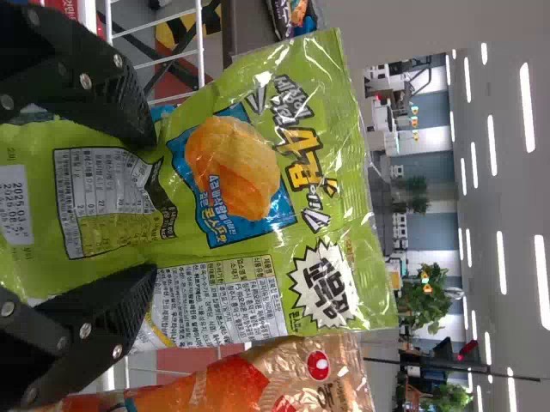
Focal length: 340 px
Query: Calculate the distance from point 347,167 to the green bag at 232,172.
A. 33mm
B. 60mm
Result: B. 60mm
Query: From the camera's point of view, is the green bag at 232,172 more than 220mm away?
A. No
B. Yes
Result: A. No
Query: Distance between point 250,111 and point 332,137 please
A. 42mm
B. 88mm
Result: A. 42mm
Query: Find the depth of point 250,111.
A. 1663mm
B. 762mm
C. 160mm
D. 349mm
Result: C. 160mm
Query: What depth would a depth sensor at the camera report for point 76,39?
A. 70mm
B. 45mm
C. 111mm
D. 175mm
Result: C. 111mm
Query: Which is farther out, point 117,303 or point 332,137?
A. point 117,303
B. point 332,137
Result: B. point 332,137
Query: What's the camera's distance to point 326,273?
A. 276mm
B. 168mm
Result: B. 168mm
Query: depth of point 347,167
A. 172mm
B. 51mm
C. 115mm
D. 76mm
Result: A. 172mm
